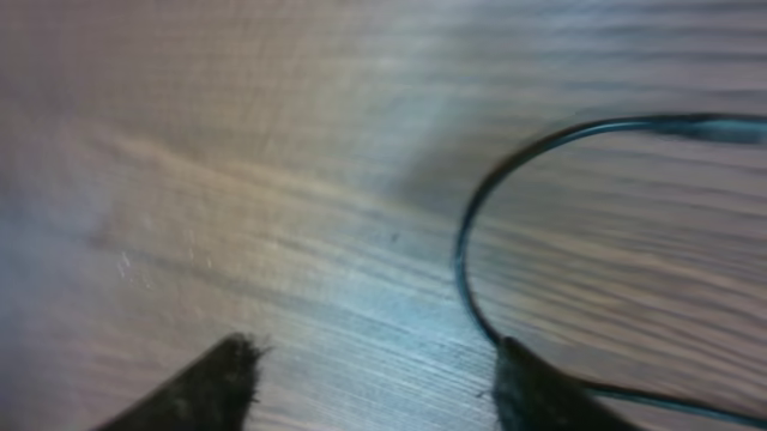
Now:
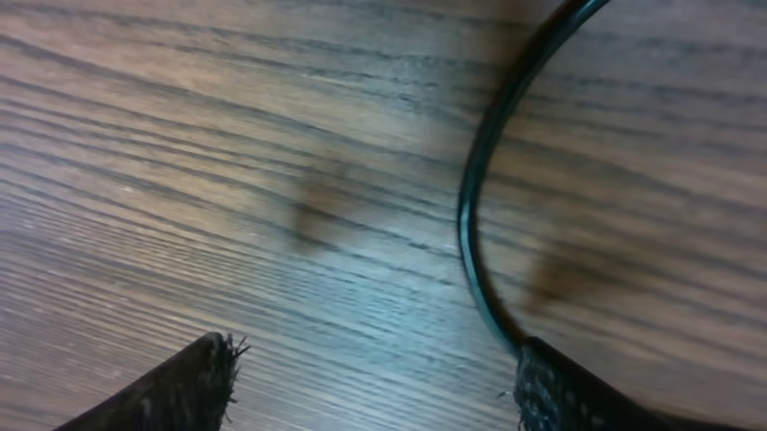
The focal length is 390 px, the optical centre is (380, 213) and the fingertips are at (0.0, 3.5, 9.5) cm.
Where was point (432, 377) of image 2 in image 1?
[442, 358]
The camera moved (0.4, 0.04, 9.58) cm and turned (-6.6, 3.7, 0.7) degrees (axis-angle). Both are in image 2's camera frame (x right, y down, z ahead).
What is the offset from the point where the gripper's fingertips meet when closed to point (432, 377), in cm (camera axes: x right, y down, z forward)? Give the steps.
Match in image 1: (442, 358)
Lens distortion: small
With the camera's turn undone = (442, 358) rotated by (6.6, -3.7, -0.7) degrees = (416, 307)
Shift in y = 307 - 377 = -70 px
Pixels from centre = 307 - 213 = 94 px
Depth = (focal length * move down - pixels from centre * move ahead) / shift = (390 * 0.04 - 94 * 9.58) / (-70) = (15.6 - 900.52) / (-70) = -884.92 / (-70) = 12.6 cm
Right of the camera = (x - centre x) * depth / focal length = (432 - 380) * 12.6 / 390 = 1.7 cm
Down from the camera = (y - centre y) * depth / focal length = (377 - 213) * 12.6 / 390 = 5.3 cm
Offset = (right, down, depth) - fingertips = (1.7, 5.3, 12.6) - (0.0, 3.5, 9.5) = (1.7, 1.8, 3.1) cm
Is that point where the fingertips would close? no
